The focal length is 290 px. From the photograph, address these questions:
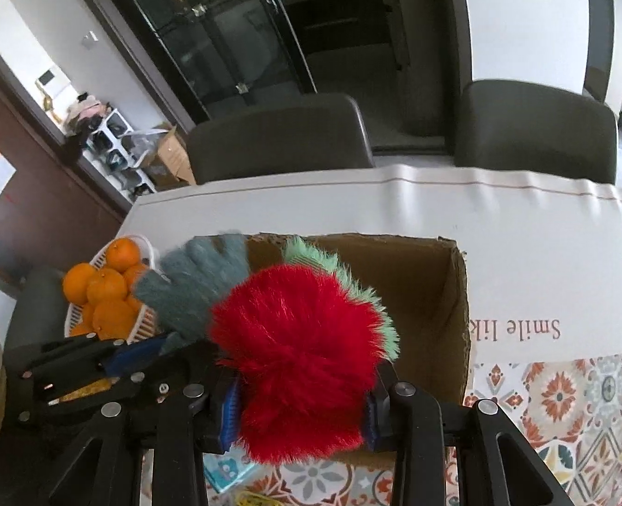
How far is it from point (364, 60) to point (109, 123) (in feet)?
7.21

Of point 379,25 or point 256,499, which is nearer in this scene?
point 256,499

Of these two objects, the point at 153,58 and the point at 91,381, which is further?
the point at 153,58

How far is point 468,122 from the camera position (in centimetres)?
37.6

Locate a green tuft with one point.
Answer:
[390, 333]

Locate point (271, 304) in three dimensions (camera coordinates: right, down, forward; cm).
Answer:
(-1.3, 1.8, 9.6)

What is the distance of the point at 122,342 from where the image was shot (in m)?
0.13

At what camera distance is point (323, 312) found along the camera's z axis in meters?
0.10

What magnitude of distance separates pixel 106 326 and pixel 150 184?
1.63 metres

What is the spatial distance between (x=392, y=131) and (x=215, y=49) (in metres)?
1.08

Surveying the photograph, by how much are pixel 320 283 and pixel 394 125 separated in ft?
5.72

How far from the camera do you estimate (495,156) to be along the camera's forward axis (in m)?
0.38

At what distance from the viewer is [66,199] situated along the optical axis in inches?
52.70

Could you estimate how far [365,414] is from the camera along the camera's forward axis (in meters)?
0.08

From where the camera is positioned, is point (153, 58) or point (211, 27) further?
point (153, 58)

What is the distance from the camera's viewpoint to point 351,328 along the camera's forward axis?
94mm

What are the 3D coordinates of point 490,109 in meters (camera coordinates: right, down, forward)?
(0.293, -0.232, 0.351)

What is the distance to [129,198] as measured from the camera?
1.72m
